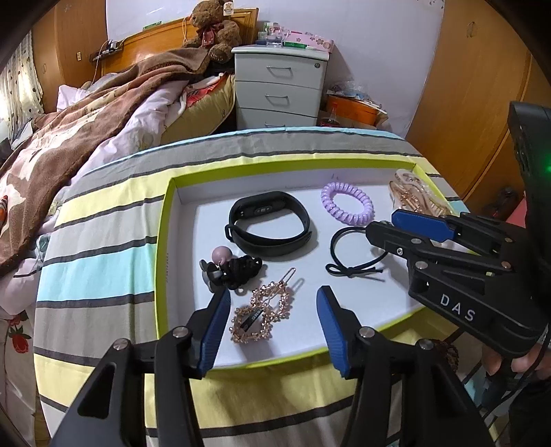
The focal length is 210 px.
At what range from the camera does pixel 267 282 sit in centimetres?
14.8

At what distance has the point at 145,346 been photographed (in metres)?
0.070

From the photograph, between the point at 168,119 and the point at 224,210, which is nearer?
the point at 224,210

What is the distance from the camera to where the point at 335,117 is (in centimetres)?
93.2

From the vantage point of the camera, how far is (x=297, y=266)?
156 mm

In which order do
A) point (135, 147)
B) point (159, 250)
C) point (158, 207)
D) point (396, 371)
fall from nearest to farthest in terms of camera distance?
1. point (396, 371)
2. point (159, 250)
3. point (158, 207)
4. point (135, 147)

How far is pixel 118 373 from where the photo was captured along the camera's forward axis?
0.048 m

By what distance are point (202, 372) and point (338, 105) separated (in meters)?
1.198

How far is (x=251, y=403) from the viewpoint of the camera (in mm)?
102

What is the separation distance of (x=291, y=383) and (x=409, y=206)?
18.6 cm

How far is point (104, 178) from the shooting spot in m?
0.212

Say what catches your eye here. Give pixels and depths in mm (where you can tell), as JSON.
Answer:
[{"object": "wooden wardrobe", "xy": [475, 103]}, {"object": "pink bead", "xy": [221, 254], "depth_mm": 141}, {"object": "gold heart hair clip", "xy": [263, 311], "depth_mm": 135}, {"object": "black elastic hair tie", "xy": [348, 254]}, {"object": "purple coil hair tie", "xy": [346, 203]}, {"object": "striped cloth", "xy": [103, 248], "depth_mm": 155}]

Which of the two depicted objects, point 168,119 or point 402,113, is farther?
point 402,113

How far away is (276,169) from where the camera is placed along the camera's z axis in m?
0.186

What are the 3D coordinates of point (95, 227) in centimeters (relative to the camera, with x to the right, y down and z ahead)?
(-18.7, -0.9, 16.7)

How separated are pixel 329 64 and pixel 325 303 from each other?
1342 mm

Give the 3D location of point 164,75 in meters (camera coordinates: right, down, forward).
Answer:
(-0.383, -0.577, 0.516)

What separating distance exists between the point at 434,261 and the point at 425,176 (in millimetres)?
168
